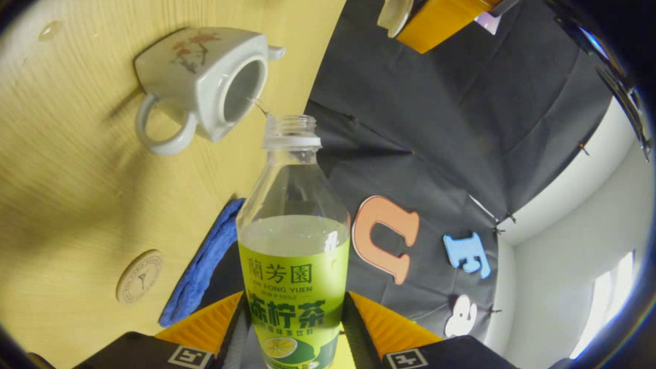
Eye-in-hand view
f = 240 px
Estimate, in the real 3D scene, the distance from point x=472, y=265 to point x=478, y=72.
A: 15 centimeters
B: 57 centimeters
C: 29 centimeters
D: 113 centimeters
D
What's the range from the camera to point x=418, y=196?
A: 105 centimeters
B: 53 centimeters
A
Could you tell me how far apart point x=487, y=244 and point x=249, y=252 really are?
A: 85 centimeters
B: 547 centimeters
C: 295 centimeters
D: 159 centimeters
D
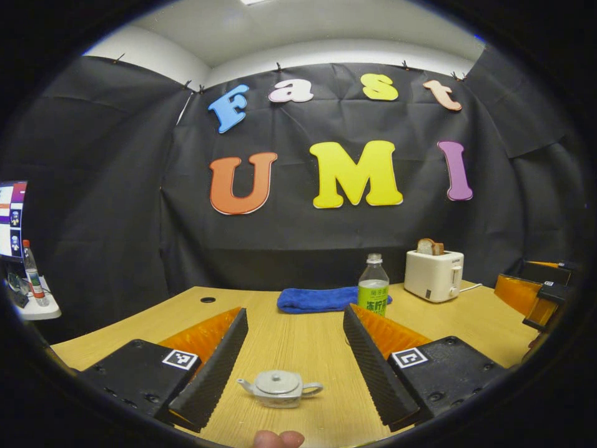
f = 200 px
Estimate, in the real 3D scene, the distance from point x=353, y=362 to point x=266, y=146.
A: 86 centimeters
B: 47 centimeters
A
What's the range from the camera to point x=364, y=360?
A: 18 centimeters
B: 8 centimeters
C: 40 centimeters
B
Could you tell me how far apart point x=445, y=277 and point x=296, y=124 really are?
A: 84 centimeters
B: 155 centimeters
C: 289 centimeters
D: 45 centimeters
A
